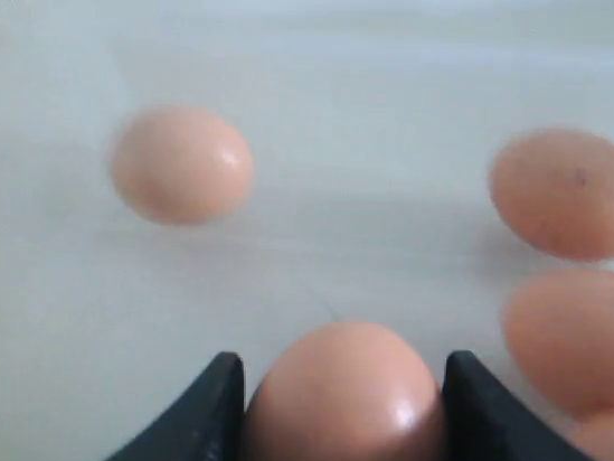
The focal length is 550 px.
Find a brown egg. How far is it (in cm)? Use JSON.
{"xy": [343, 444], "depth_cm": 8.9}
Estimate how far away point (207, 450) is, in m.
0.089
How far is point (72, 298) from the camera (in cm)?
24.5
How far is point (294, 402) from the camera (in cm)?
9.4
